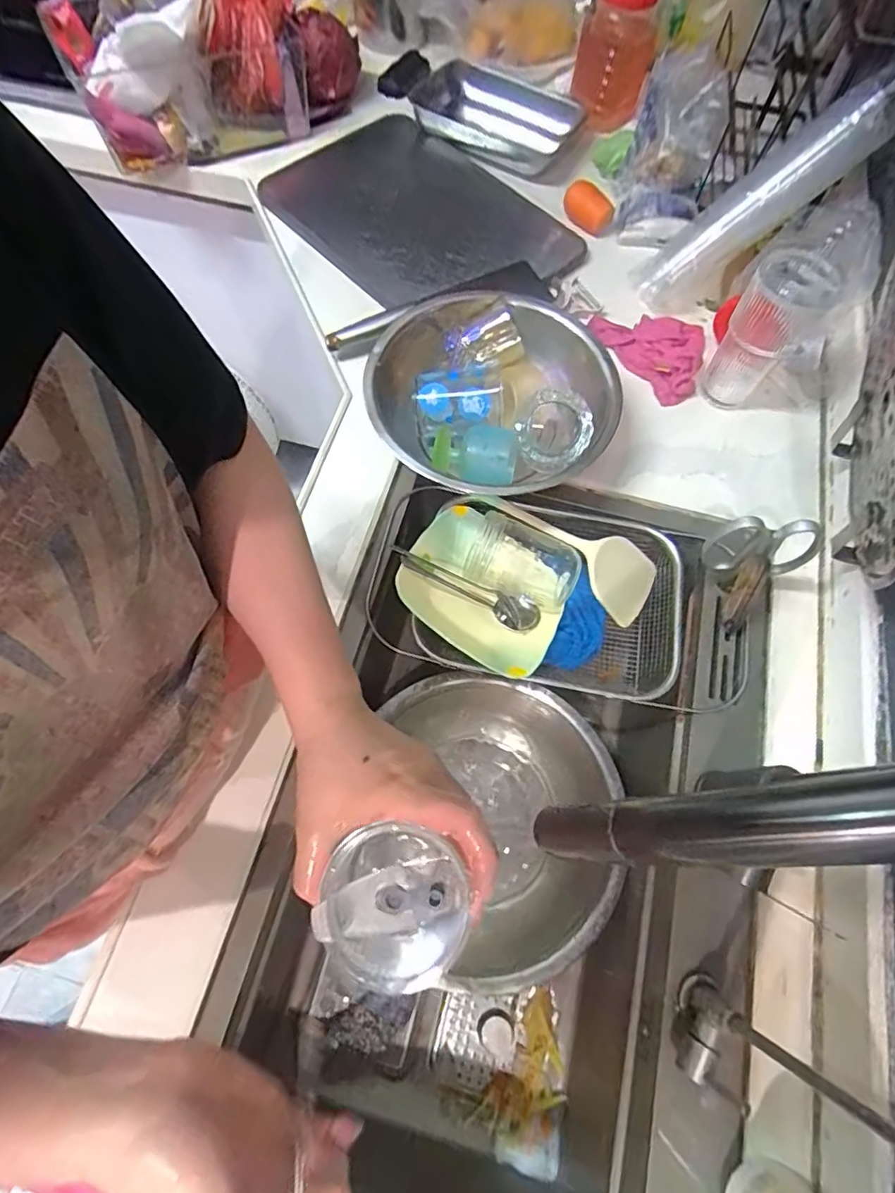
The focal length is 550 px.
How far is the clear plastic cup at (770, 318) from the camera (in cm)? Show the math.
Opposite edges: (818, 253), (712, 404)
Actual size ≈ 22.2 cm
Size in pixels = √((818 − 712)² + (404 − 253)²) = 184 px
Depth = focal length × actual size ÷ size in pixels = 550 × 22.2 ÷ 184 = 66.4 cm
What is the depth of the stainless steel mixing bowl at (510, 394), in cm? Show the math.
Opposite edges: (363, 396), (624, 396)
Actual size ≈ 30.7 cm
Size in pixels = 624 − 363 = 261 px
Depth = focal length × actual size ÷ size in pixels = 550 × 30.7 ÷ 261 = 64.7 cm
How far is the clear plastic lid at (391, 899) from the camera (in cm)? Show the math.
Opposite edges: (390, 822), (390, 996)
Actual size ≈ 9.9 cm
Size in pixels = 996 − 822 = 174 px
Depth = focal length × actual size ÷ size in pixels = 550 × 9.9 ÷ 174 = 31.3 cm
